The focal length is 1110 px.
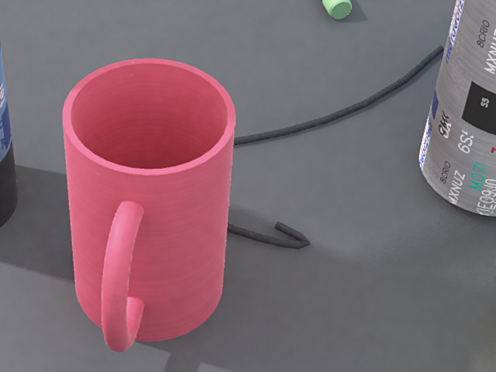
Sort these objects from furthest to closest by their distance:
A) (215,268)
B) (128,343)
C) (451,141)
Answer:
(451,141) → (215,268) → (128,343)

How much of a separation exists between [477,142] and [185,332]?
16.4 centimetres

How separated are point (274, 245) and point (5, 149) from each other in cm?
13.6

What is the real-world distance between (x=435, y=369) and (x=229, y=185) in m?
0.13

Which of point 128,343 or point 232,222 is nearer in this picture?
point 128,343

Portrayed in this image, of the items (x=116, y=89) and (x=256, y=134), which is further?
(x=256, y=134)

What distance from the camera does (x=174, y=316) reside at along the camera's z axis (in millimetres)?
487

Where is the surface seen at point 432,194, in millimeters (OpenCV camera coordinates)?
(95, 4, 571)

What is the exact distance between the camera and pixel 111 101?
1.552 ft

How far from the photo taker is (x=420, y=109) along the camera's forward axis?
61.7 centimetres

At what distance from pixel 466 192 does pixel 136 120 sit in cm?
17.2

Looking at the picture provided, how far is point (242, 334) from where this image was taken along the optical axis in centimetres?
50.2

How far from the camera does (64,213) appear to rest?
54.6 centimetres

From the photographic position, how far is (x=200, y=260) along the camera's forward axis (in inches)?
18.46

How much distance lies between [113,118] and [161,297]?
0.263 feet

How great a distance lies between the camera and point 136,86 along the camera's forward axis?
0.47 meters

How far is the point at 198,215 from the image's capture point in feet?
1.47

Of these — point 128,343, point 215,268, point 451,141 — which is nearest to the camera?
point 128,343

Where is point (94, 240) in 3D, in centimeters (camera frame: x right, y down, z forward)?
(-6.3, 2.3, 45.7)

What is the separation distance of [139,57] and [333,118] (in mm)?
118

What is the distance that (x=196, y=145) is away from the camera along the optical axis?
0.49 metres

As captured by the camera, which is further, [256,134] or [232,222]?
[256,134]

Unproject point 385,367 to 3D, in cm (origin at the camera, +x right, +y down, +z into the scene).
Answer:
(6.1, 8.1, 49.4)
